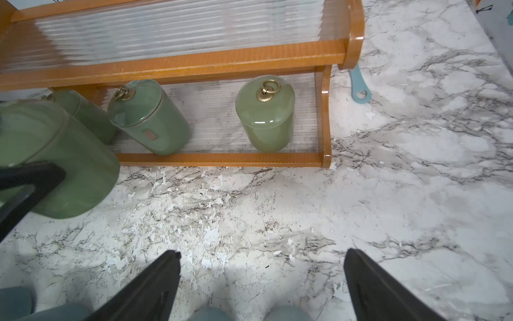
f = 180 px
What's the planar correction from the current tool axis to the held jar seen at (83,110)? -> Approximately 27.7 cm left and 2.5 cm up.
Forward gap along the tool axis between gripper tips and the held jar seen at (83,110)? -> Roughly 22.0 cm.
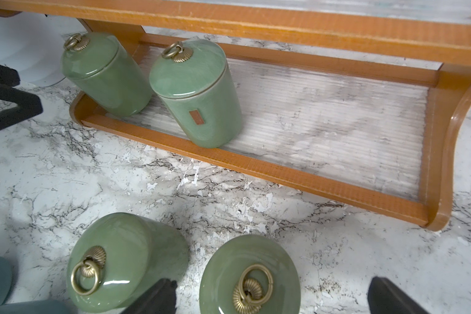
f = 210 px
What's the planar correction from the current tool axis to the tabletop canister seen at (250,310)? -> Approximately 1.1 cm left and 4.3 cm down.
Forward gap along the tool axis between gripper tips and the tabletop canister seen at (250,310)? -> Roughly 1.9 cm.
